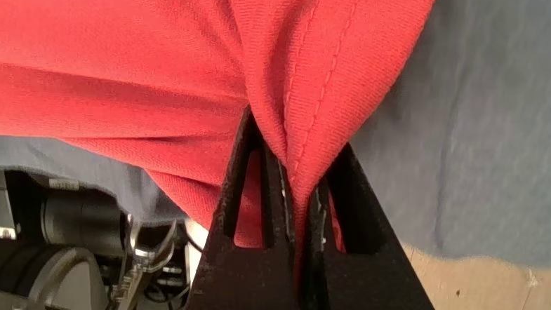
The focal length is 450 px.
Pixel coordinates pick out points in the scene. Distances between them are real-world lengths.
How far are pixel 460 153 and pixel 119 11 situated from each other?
10.1cm

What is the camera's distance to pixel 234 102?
0.124 m

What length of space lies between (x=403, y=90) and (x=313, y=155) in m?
0.042

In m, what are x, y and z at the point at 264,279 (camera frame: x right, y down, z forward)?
(-0.002, 0.021, 0.080)

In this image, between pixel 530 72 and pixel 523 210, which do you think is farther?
pixel 523 210

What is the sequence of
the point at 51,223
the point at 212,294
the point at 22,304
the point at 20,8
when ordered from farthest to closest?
the point at 51,223 > the point at 22,304 > the point at 20,8 > the point at 212,294

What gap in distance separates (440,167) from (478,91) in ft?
0.090

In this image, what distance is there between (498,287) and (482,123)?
0.782 metres

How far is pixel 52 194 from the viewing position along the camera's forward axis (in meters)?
0.578

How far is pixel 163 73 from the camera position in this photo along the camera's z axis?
0.117 metres

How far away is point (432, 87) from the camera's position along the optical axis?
12.0 centimetres

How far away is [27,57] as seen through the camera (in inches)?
4.67

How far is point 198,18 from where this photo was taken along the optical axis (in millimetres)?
106

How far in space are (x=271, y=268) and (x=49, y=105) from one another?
0.086 meters

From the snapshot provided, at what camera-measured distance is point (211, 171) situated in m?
0.130

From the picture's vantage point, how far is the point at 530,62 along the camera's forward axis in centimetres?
11.5

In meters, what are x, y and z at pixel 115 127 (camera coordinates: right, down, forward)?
(-0.046, -0.008, 0.128)

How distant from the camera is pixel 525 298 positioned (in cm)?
79.5

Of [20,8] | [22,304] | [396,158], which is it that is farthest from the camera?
[22,304]

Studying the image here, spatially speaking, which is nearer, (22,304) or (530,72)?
(530,72)

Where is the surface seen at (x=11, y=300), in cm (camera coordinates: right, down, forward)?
(-19.9, 11.0, 33.6)

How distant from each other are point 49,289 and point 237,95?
357 mm

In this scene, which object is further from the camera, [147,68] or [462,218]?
[462,218]
